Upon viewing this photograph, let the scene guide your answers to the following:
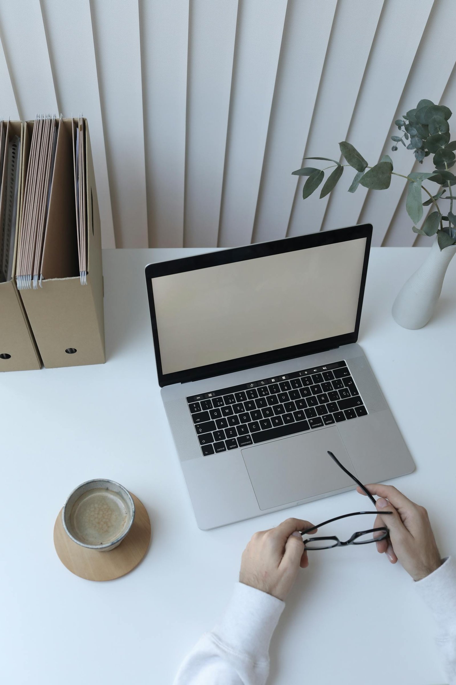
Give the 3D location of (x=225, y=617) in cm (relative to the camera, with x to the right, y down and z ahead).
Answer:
(0, 36, 69)

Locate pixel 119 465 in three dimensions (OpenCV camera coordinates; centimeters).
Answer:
(-17, 19, 83)

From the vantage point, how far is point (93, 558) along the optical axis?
0.74 m

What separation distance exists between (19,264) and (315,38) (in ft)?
2.48

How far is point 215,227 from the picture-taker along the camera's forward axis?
4.70 ft

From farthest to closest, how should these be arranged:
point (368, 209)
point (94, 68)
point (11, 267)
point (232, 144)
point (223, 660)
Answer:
point (368, 209) → point (232, 144) → point (94, 68) → point (11, 267) → point (223, 660)

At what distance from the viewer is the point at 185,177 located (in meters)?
1.30

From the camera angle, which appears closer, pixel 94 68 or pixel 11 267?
pixel 11 267

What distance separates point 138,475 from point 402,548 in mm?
405

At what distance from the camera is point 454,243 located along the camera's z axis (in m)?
0.85

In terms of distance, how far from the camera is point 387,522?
76cm

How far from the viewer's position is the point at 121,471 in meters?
0.82

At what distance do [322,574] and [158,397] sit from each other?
38 cm

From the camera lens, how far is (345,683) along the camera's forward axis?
67cm

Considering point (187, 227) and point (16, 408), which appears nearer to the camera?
point (16, 408)

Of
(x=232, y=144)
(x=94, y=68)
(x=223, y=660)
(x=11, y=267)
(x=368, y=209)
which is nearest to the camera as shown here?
(x=223, y=660)

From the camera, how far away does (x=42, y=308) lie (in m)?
0.78

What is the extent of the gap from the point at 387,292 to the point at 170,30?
0.67 metres

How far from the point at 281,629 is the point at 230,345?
0.43 m

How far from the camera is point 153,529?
77cm

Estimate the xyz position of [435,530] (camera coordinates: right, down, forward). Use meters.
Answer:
(0.31, 0.28, 0.79)

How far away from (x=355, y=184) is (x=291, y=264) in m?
0.17

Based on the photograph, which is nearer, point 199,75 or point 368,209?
point 199,75
